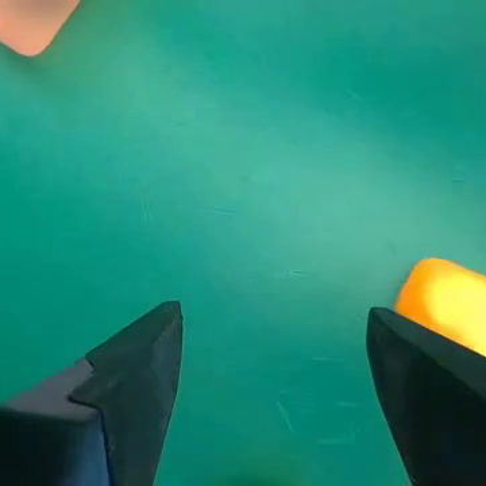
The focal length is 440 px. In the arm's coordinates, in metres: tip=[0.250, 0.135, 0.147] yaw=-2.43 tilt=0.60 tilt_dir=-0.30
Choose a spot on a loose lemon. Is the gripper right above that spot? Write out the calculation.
Loose lemon: pixel (469, 320)
Where the gripper would land: (348, 311)
Gap right in the image ≈ 0.056 m
Gap up in the image ≈ -0.002 m
Image right, in the arm's axes = (cos(yaw), sin(yaw)) = (cos(-2.43), sin(-2.43)) = (-0.757, -0.653)
Image up, in the arm's axes = (-sin(yaw), cos(yaw)) = (0.653, -0.757)
Move = gap right × image right + gap up × image up = 0.056 × (-0.757, -0.653) + (-0.002) × (0.653, -0.757) = (-0.044, -0.035) m
New position = tip + move = (0.250, 0.135) + (-0.044, -0.035) = (0.206, 0.100) m
Length of the move = √((-0.044)² + (-0.035)²) = 0.056 m
Lined up (within 0.02 m)? 0.056 ≥ 0.02, so no
